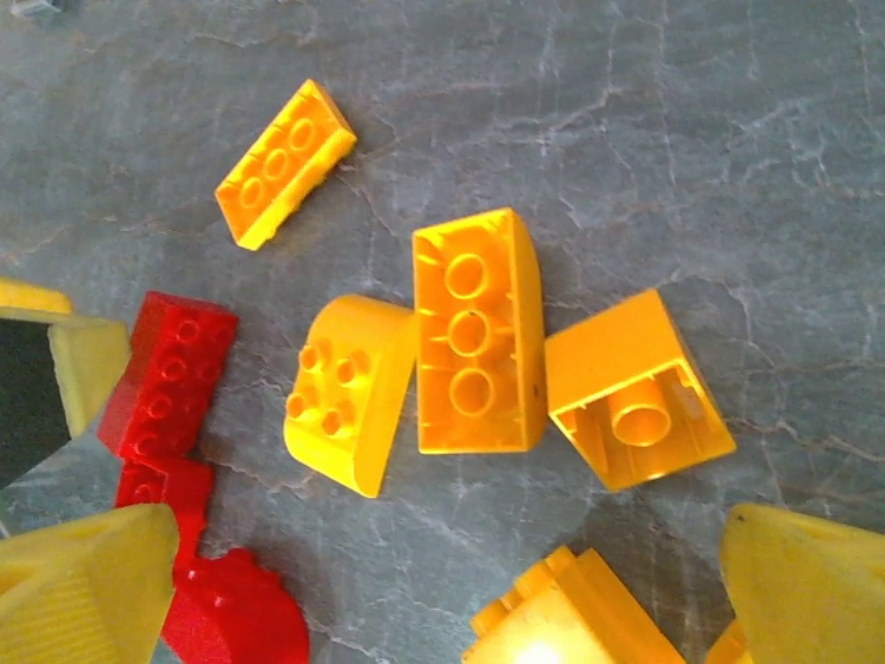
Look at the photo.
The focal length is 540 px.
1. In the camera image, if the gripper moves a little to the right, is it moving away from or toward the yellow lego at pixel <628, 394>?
Toward.
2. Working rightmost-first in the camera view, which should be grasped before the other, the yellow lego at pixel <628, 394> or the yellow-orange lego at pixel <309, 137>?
The yellow lego.
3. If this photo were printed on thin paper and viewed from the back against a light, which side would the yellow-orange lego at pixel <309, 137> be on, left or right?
Right.
